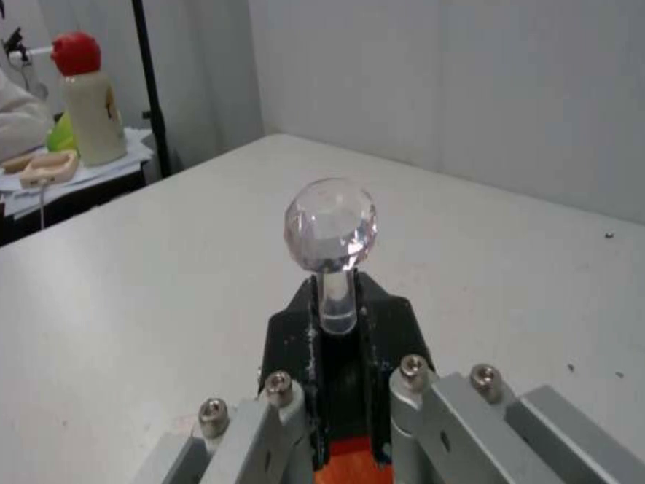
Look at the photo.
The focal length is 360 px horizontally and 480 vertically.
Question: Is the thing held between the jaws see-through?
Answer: Yes, it's transparent.

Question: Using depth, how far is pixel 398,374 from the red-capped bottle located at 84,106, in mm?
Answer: Approx. 817 mm

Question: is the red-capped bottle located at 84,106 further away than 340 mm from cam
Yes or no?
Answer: Yes

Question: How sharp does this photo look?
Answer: It is a bit soft and grainy, though the main shapes are easy to make out.

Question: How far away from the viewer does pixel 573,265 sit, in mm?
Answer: Approx. 274 mm

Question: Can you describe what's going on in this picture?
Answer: A robotic gripper with black jaws and metal linkages is holding a clear, faceted ball on a short stem above a white tabletop. Plain pale panels stand behind the table. At the left edge, a pale bottle with a red top sits on some papers beside a few other items.

